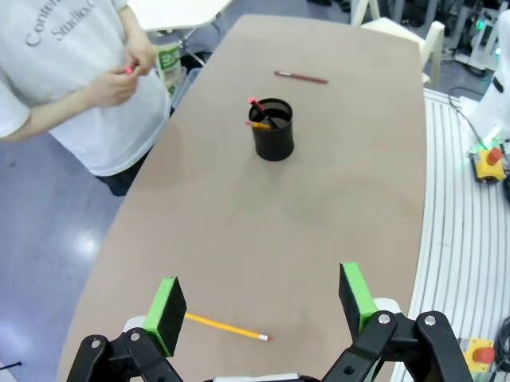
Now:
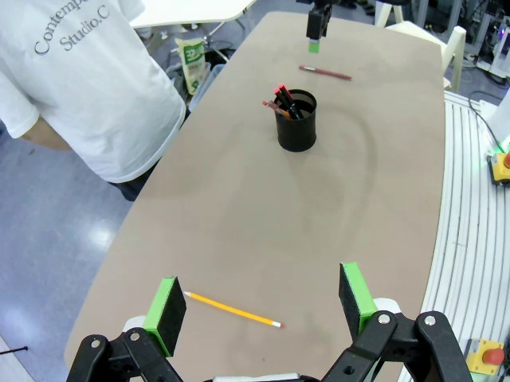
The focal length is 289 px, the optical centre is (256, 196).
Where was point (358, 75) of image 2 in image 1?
[335, 77]
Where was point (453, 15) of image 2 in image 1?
[430, 10]
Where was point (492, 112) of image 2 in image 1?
[472, 108]
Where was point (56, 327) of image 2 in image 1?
[47, 341]
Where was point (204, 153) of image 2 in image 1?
[181, 166]
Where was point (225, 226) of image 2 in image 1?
[206, 241]
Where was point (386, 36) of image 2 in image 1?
[362, 35]
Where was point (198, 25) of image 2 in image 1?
[172, 30]
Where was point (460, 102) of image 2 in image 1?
[441, 99]
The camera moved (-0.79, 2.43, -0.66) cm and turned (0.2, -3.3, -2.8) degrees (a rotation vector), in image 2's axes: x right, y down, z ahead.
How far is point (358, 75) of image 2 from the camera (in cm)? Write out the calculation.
In image 1: (335, 77)
Lens distortion: too large to triangulate
Depth by eye: about 67.4 cm
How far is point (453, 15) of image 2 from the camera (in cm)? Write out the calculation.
In image 1: (430, 10)
Lens distortion: too large to triangulate
Depth by eye: about 159.4 cm
